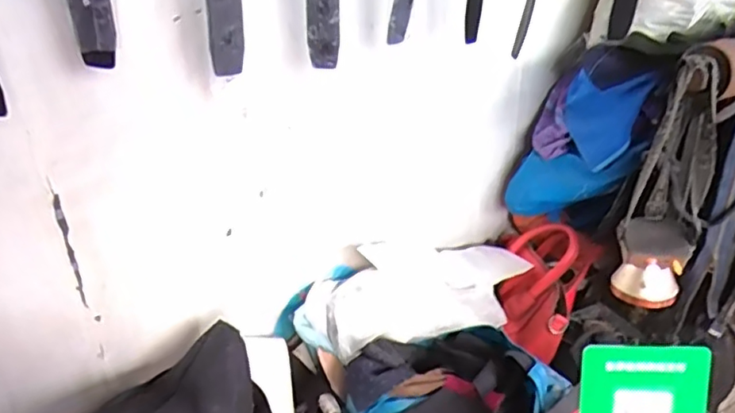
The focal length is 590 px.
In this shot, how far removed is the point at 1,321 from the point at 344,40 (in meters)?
0.480

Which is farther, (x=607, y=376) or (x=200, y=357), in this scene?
(x=200, y=357)

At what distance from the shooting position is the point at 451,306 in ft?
2.686

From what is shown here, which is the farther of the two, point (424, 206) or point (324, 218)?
point (424, 206)

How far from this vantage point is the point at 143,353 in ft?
2.485

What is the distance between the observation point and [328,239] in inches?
35.14

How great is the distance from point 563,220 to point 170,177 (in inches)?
23.73

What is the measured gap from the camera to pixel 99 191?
732 millimetres

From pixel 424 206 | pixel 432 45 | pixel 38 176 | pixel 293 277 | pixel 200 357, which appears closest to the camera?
pixel 38 176

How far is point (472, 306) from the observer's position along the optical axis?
2.720 feet

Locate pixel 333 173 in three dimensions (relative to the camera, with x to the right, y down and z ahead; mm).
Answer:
(-49, -48, 869)

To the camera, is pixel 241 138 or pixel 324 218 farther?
pixel 324 218

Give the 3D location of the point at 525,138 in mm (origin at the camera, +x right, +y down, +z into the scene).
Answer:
(263, -113, 984)

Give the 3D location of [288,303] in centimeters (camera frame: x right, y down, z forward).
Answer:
(-11.5, 14.2, 86.8)

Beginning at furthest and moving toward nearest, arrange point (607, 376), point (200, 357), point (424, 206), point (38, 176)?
1. point (424, 206)
2. point (200, 357)
3. point (38, 176)
4. point (607, 376)

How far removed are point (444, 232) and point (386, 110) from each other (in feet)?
0.918

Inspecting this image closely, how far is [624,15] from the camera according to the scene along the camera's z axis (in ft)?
2.631

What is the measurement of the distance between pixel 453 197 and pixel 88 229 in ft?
1.878

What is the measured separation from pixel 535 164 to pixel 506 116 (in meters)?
0.100

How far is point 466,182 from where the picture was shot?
1014mm

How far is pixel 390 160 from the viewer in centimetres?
92.4

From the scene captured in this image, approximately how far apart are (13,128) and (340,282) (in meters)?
0.466

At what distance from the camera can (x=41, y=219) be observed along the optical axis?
643 mm
